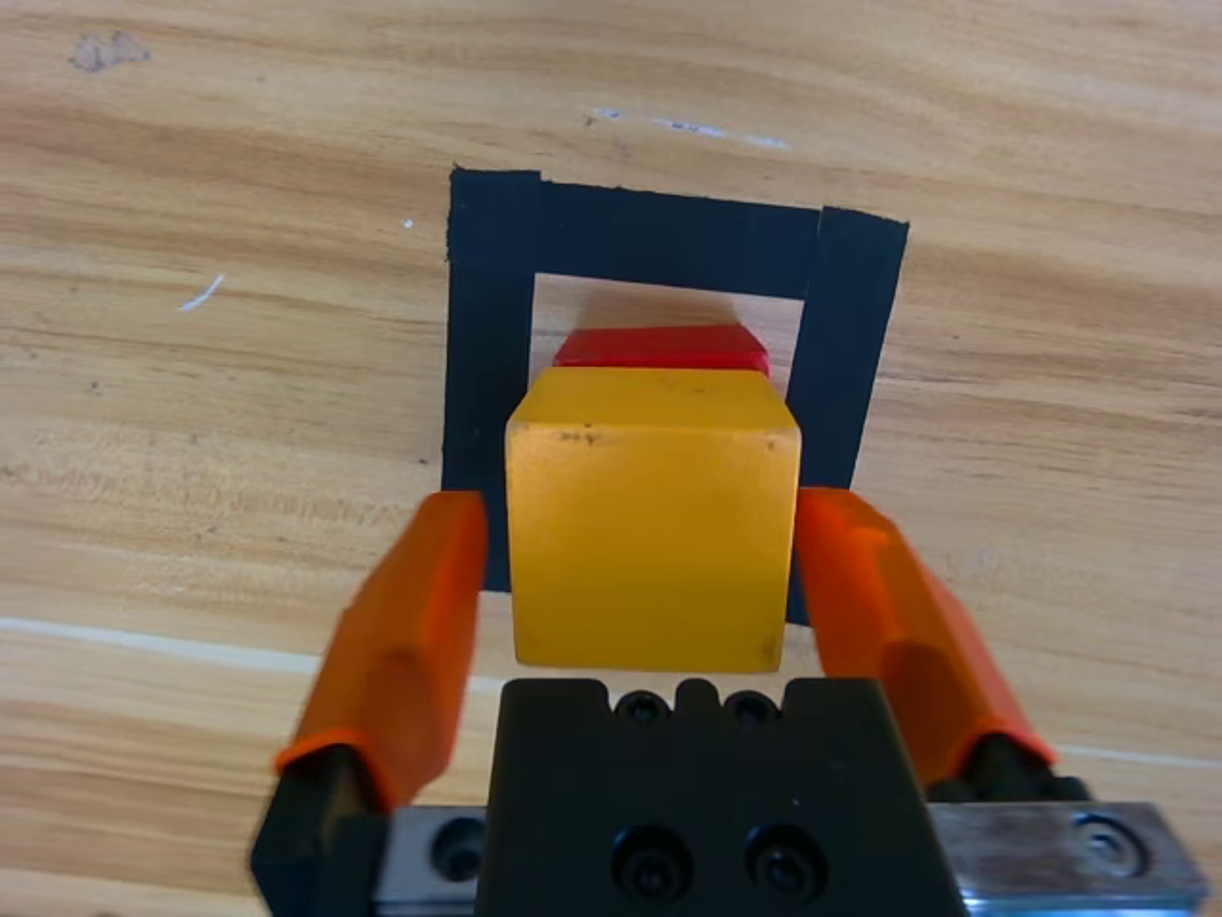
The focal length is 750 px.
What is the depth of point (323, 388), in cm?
18.2
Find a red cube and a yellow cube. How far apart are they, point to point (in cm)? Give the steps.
Red cube: at (663, 348), depth ≈ 15.9 cm
Yellow cube: at (650, 516), depth ≈ 10.3 cm
Gap in the image plane ≈ 3.3 cm
Depth gap = 15.9 - 10.3 = 5.6 cm
Total distance = √(gap in the image plane² + depth gap²) = √(3.3² + 5.6²) = 6.5 cm
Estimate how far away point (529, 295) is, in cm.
17.4
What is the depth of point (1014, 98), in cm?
15.7
